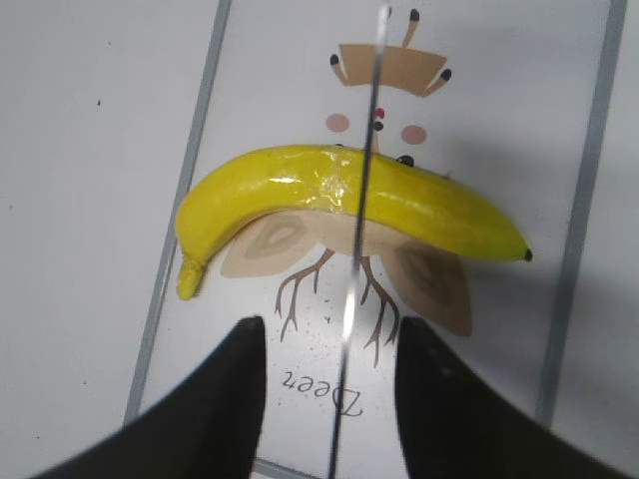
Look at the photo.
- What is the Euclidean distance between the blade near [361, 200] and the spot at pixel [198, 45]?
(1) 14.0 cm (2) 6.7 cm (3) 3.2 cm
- 1
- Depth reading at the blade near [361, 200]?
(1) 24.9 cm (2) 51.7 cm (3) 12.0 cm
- 1
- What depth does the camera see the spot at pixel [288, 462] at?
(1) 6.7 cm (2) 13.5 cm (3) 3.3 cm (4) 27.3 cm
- 4
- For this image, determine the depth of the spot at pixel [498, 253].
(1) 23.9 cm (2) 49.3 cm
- 1
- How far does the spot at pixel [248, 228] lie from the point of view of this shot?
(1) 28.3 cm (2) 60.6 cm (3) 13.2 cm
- 1
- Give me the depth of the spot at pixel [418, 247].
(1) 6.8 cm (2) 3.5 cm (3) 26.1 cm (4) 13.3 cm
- 3
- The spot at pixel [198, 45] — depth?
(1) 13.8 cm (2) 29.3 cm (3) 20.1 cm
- 2
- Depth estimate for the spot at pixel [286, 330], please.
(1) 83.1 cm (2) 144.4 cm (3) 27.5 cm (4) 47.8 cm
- 3
